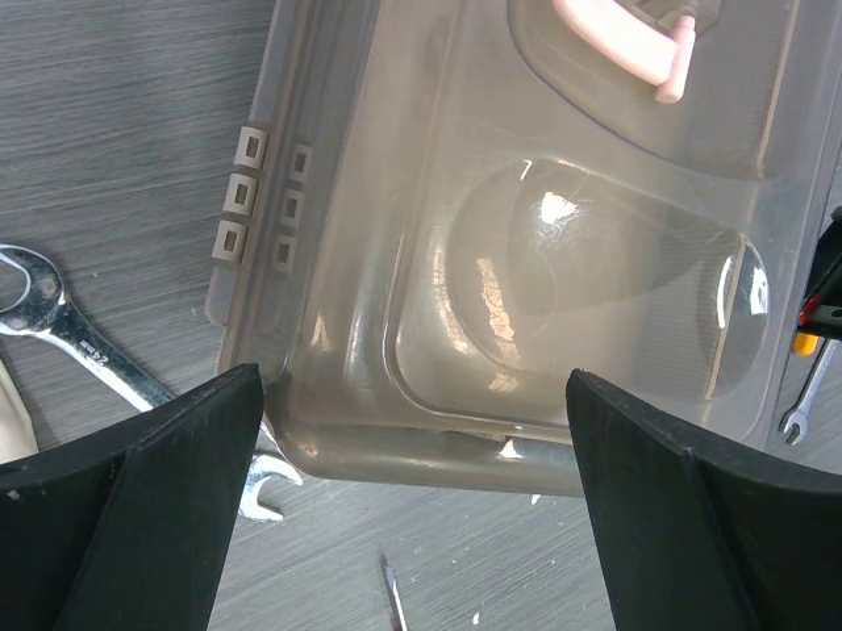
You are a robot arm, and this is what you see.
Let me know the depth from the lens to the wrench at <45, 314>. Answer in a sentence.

Measured from the camera, the wrench at <45, 314> is 10.9 in away.

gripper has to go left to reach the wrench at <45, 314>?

yes

